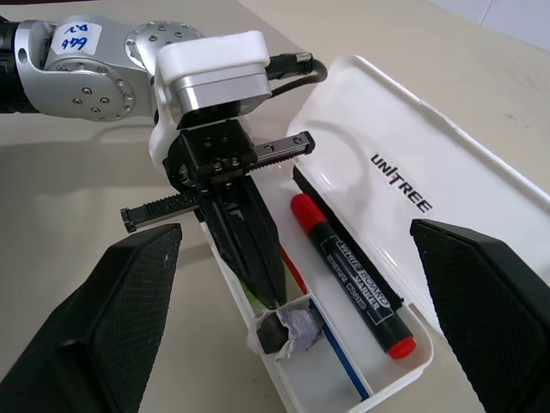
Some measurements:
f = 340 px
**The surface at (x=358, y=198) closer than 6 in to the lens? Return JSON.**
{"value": false}

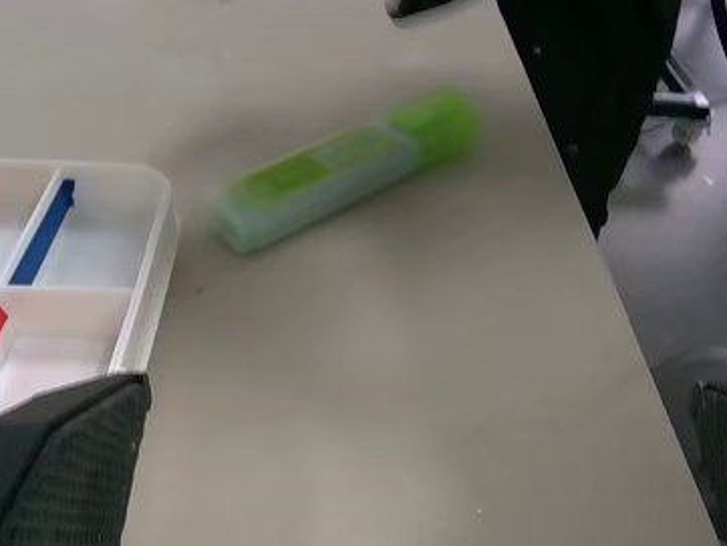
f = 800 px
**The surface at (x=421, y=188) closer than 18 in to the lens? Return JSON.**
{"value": true}

